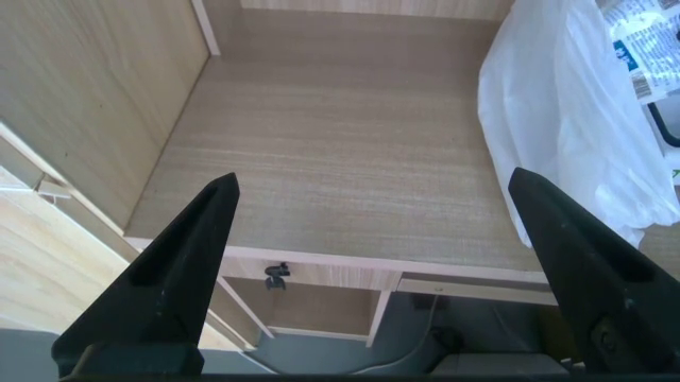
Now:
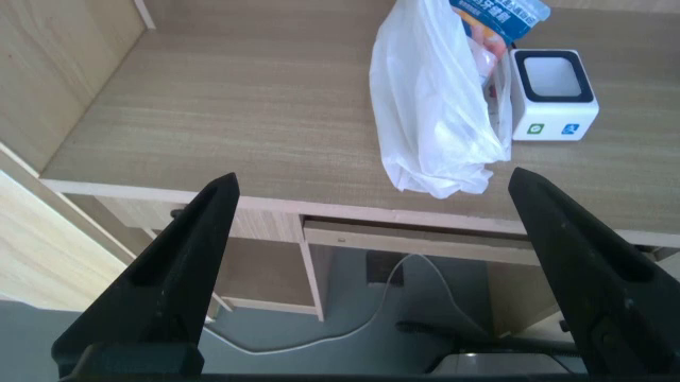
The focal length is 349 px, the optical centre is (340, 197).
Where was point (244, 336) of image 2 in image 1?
[289, 365]
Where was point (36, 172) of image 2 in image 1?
[121, 229]
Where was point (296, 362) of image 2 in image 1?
out of view
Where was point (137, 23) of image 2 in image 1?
[203, 51]
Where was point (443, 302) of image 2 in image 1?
[492, 326]
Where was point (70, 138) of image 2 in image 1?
[150, 186]
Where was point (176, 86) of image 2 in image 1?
[256, 123]
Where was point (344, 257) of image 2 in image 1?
hidden
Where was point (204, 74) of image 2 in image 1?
[283, 109]
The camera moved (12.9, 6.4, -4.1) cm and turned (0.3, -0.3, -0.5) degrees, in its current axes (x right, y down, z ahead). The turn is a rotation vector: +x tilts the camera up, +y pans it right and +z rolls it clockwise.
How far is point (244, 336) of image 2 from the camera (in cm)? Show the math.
Match in image 1: (289, 365)
Lens distortion: small
Corrected for the turn = (289, 365) rotated by (-0.3, 0.3, 0.5) degrees = (289, 367)
Parallax in x = 289 - 244 = 45 px
Pixels from centre = 289 - 340 = -51 px
Depth = (focal length * move right - pixels from centre * move ahead) / parallax = (349 * 12.9 - (-51) * (-4.1)) / 45 = (4502.1 - 209.1) / 45 = 4293 / 45 = 95.4 cm
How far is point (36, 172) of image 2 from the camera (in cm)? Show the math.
Match in image 1: (121, 229)
Lens distortion: small
Corrected for the turn = (121, 229) rotated by (-0.3, 0.3, 0.5) degrees = (123, 229)
Parallax in x = 123 - 36 = 87 px
Pixels from centre = 123 - 340 = -217 px
Depth = (focal length * move right - pixels from centre * move ahead) / parallax = (349 * 12.9 - (-217) * (-4.1)) / 87 = (4502.1 - 889.7) / 87 = 3612.4 / 87 = 41.5 cm
